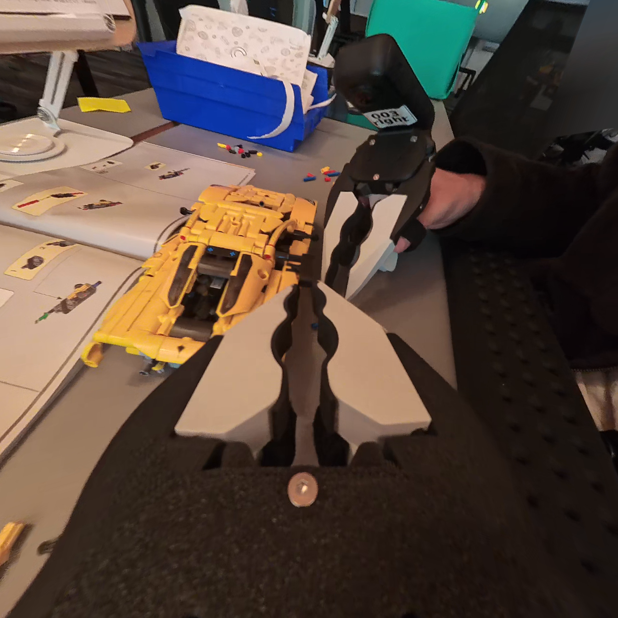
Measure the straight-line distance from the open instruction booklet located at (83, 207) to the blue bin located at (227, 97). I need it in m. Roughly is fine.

Straight line: 0.33 m.

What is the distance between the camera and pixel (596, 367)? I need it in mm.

Its depth is about 234 mm.

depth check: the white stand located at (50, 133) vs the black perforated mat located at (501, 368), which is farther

It's the white stand.

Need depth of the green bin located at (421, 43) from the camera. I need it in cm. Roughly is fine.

Looks like 100 cm.

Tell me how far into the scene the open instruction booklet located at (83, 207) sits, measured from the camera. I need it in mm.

Looks like 262 mm.

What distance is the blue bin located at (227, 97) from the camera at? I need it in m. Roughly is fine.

It's about 0.44 m away.

